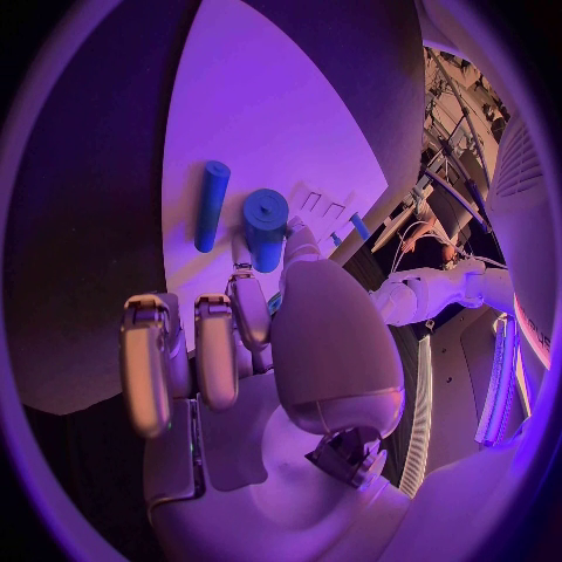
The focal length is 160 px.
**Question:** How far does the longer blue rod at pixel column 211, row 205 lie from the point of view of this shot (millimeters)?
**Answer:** About 79 millimeters.

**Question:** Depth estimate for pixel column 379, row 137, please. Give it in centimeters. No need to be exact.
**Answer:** The camera is 14 centimeters from pixel column 379, row 137.

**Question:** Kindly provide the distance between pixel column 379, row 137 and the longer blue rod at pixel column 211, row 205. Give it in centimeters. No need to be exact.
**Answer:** 20 centimeters

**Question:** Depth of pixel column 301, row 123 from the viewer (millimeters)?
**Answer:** About 86 millimeters.

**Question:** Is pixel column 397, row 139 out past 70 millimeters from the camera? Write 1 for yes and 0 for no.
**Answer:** 1

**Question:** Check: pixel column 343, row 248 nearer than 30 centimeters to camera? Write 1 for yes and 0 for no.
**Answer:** 0

